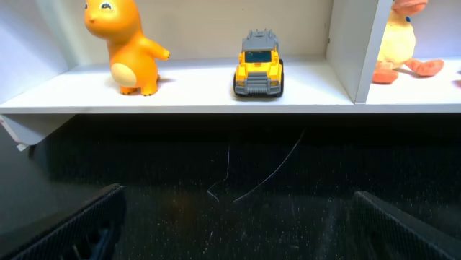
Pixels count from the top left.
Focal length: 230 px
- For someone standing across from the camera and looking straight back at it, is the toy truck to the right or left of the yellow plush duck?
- right
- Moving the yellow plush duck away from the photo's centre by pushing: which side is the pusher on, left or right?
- left
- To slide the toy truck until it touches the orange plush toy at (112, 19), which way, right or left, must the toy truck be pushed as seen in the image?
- left
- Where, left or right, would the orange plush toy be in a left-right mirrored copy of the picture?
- right
